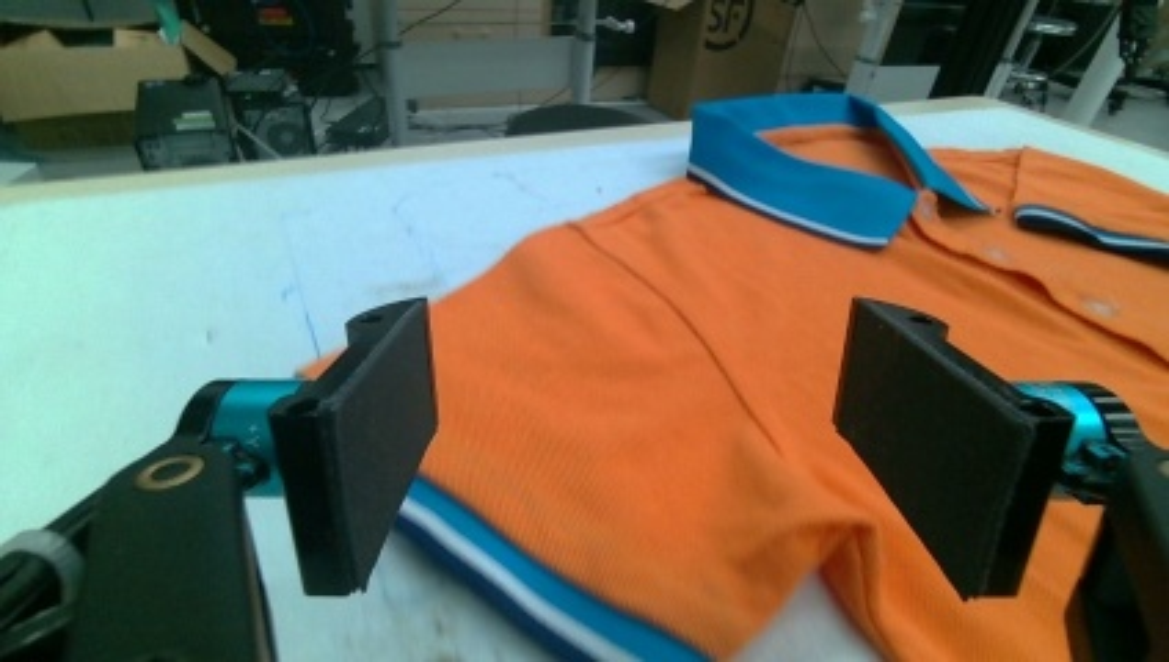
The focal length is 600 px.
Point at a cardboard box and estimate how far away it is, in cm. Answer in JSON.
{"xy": [720, 48], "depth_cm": 238.6}
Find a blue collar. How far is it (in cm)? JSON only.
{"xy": [842, 202], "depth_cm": 31.7}
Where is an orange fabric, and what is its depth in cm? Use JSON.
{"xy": [638, 348], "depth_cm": 22.1}
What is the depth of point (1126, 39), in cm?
163.1
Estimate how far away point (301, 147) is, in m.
1.46
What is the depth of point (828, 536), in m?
0.14
